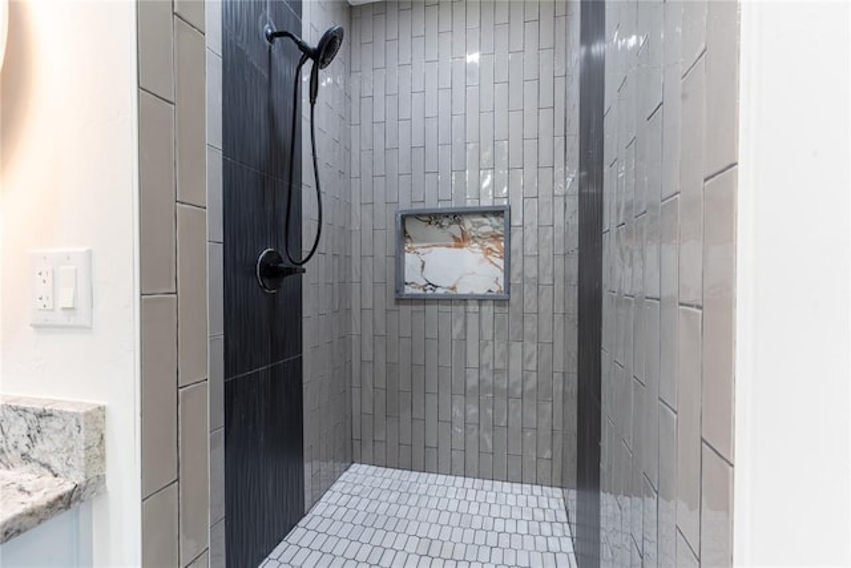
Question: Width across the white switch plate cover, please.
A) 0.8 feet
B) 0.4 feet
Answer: B) 0.4 feet

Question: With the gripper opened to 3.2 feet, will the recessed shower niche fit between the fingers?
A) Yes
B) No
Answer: A) Yes

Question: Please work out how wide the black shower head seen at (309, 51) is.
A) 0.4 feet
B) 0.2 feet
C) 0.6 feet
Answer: A) 0.4 feet

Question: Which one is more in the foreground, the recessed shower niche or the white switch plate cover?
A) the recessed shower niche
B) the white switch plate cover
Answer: B) the white switch plate cover

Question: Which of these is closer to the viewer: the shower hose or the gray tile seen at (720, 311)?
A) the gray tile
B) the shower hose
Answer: A) the gray tile

